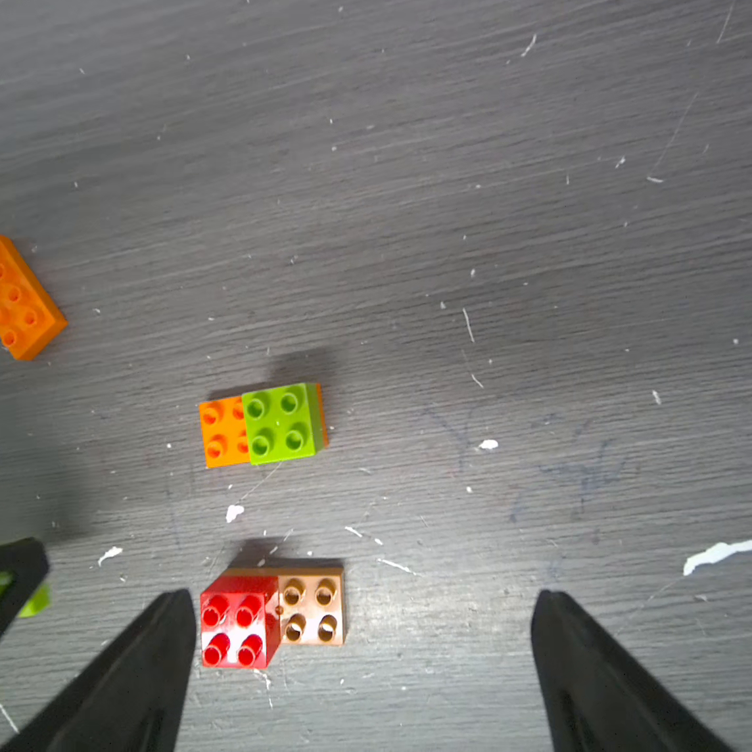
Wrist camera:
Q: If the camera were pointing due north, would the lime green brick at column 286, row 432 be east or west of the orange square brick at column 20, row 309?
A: east
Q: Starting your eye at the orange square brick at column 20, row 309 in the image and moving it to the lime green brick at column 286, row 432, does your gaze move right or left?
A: right
